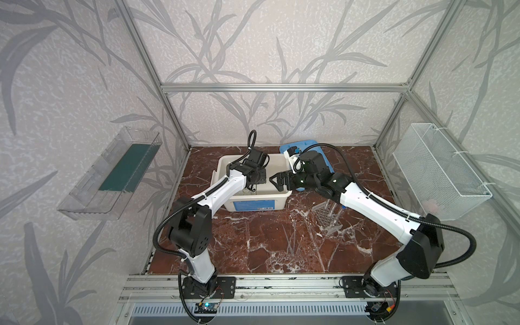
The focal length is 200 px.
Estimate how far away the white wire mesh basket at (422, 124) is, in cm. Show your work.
Edges: (410, 124), (435, 124)
Real size ≈ 9.6 cm
Size in pixels = 435 − 410 = 25 px
Depth = focal length × real size ÷ size in pixels = 200 × 9.6 ÷ 25 = 76.8 cm
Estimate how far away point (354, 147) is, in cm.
124.3
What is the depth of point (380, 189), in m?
1.045
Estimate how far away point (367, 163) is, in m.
1.153
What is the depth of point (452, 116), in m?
0.768
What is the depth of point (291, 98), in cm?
104.3
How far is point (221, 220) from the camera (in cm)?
93.2
